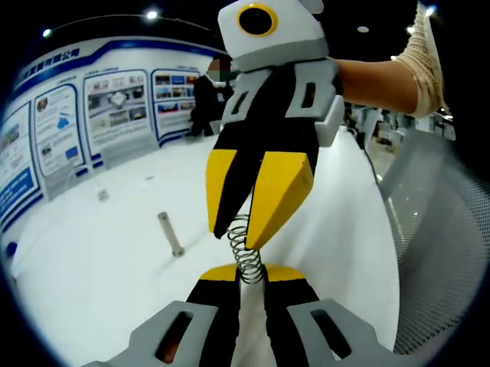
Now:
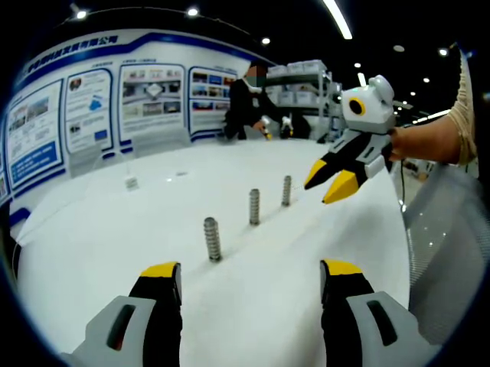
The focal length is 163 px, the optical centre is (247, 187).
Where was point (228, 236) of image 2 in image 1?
[192, 231]
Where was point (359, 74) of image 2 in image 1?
hidden
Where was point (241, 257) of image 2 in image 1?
[205, 249]
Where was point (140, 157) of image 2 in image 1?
[111, 169]
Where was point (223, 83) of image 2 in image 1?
[186, 82]
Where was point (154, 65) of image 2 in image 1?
[116, 73]
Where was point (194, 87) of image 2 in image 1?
[157, 90]
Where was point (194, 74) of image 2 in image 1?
[157, 77]
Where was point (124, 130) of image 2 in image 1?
[93, 144]
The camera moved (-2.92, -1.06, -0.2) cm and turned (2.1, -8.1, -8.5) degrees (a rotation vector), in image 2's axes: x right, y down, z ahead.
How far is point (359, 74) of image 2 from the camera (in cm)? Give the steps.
In image 1: hidden, so can't triangulate
Estimated depth ≈ 275.6 cm
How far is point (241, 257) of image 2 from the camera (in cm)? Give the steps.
In image 1: (205, 249)
Lens distortion: too large to triangulate
Estimated depth ≈ 18.9 cm
